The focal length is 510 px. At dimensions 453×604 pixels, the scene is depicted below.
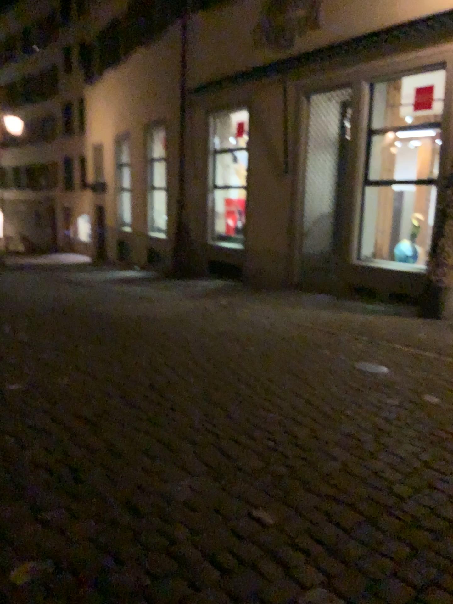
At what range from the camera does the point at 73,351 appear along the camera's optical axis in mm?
4535

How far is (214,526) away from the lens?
2.22m

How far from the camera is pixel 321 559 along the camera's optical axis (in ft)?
6.68

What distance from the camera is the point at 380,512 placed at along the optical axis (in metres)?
2.41

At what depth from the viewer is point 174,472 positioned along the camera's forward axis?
8.72 ft

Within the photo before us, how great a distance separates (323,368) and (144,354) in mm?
1637

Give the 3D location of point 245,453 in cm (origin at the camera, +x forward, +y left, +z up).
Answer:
(294, -11, -91)

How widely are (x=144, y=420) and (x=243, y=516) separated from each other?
1.20m

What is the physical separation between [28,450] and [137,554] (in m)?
1.14

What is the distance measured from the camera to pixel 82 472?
2611 mm

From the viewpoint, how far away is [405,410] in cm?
385

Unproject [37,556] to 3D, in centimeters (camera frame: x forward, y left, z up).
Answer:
(200, 74, -103)

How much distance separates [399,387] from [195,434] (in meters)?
2.03

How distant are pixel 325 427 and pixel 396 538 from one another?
1.21 metres

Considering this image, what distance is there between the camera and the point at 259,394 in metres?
3.98

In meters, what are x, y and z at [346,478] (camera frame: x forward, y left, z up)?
(2.71, -0.65, -0.98)

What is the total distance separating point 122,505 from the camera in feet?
7.73
